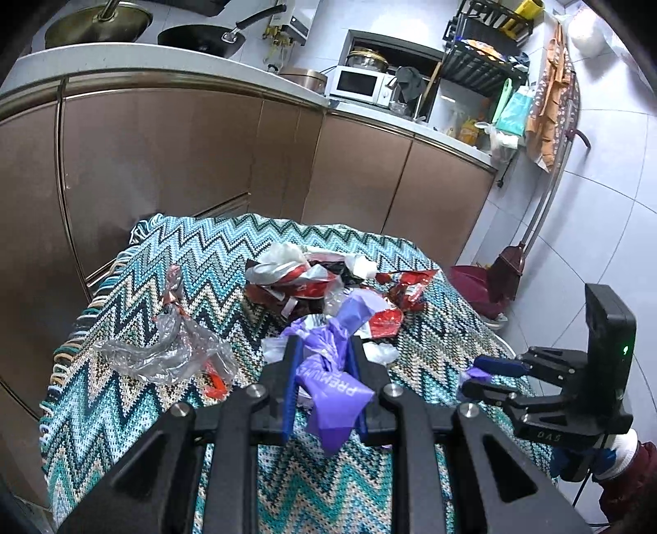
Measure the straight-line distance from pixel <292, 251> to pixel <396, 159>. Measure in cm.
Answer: Somewhere around 106 centimetres.
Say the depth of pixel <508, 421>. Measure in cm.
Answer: I'd estimate 22 centimetres.
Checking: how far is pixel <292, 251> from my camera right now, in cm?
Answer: I'd say 27 centimetres.
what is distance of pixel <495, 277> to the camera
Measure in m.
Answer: Around 0.80 metres.
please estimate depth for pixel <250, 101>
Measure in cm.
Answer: 53 centimetres.
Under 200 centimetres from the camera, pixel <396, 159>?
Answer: Yes.
